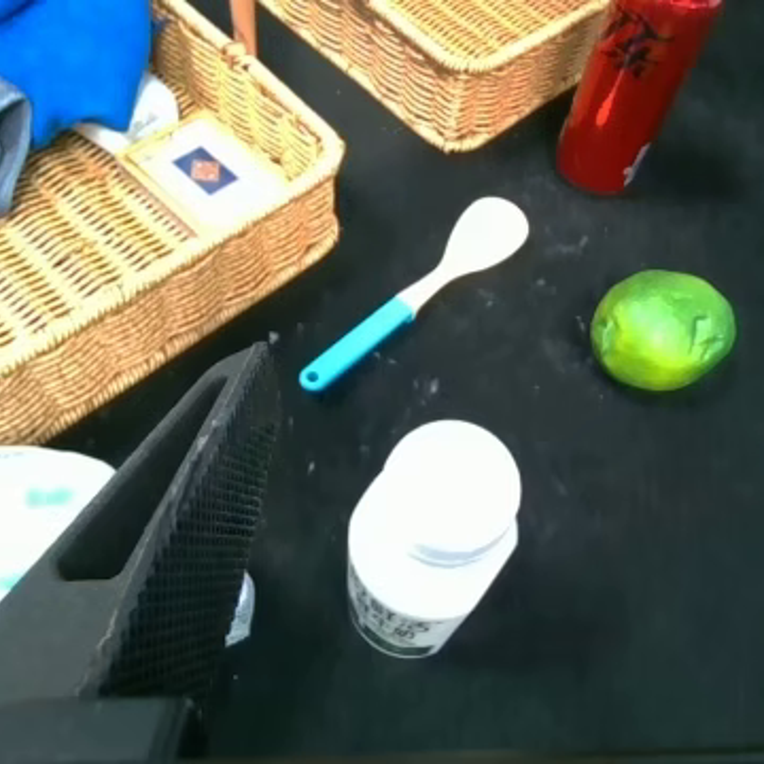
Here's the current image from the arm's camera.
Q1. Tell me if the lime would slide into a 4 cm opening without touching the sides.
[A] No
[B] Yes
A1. A

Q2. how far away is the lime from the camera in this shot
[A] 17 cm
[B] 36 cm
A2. B

